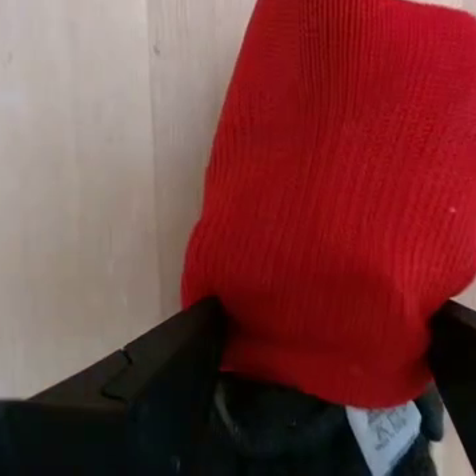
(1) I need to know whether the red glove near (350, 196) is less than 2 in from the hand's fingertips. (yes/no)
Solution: yes
